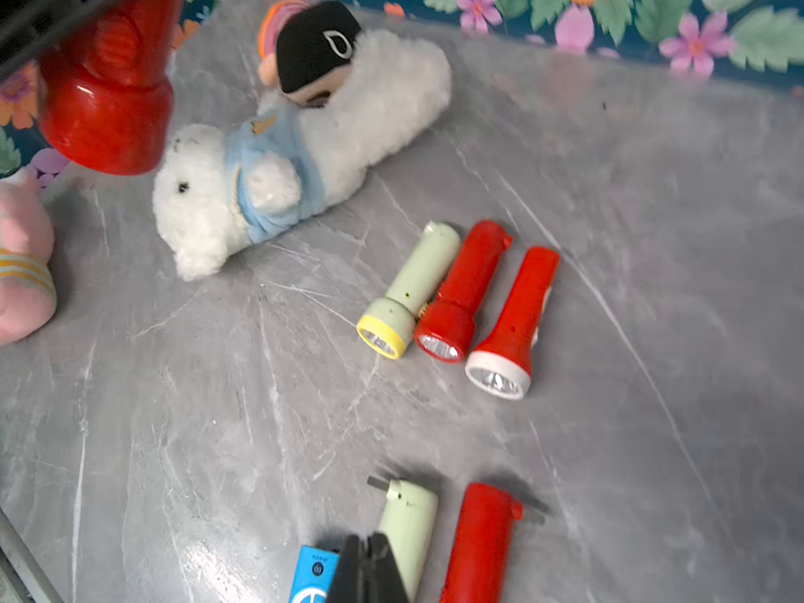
Prompt: How far do I need to slide sideways to line up with the green flashlight at column 410, row 533 (centimeters)?
Response: Right: 3.6 cm

Prompt: Based on this wrist cam shot, is the white plush at column 260, row 182 left of where the TCP is now? Yes or no?
Response: Yes

Prompt: Would the gripper still be short of the white plush at column 260, row 182 after advancing 12 cm in the direction it points? Yes or no?
Response: Yes

Prompt: For alignment with the loose red flashlight at column 479, row 569, would you move the gripper left or right?
Response: Right

Prompt: what's the forward distance to the green flashlight at column 410, row 533 from the fingertips along the approach axis
[centimeters]
Response: 12.5 cm

